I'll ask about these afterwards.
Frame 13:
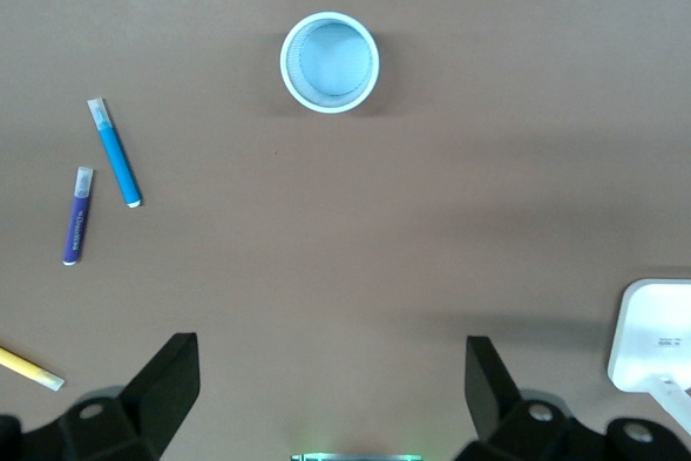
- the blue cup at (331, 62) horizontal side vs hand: left
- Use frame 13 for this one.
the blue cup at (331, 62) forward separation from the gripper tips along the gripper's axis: 358 millimeters
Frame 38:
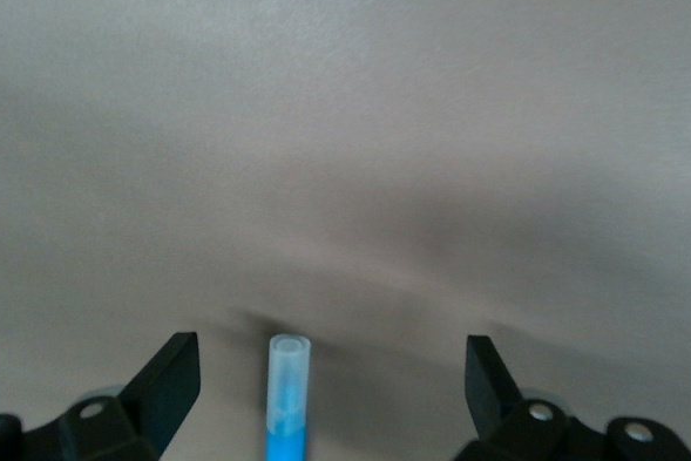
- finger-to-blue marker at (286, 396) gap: 31 millimeters
